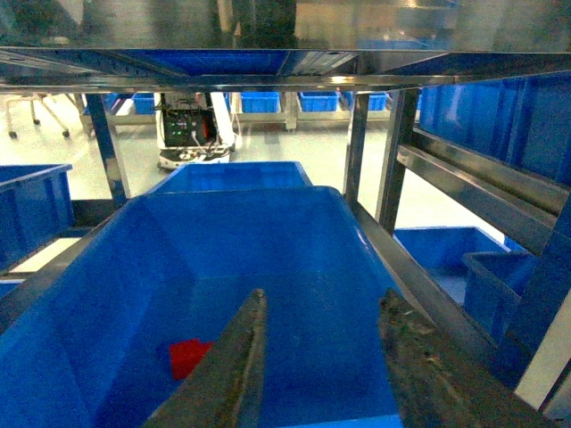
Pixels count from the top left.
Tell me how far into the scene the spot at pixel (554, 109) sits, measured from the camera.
It's roughly 52.7 cm from the lens.
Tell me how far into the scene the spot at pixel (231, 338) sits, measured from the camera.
It's roughly 7.7 cm from the lens.
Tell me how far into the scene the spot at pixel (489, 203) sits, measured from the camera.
It's roughly 58.7 cm from the lens.
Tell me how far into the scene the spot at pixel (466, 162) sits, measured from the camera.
It's roughly 72.2 cm from the lens.
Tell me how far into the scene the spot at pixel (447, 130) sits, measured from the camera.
It's roughly 84.5 cm from the lens.
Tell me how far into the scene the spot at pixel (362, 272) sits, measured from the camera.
It's roughly 42.0 cm from the lens.
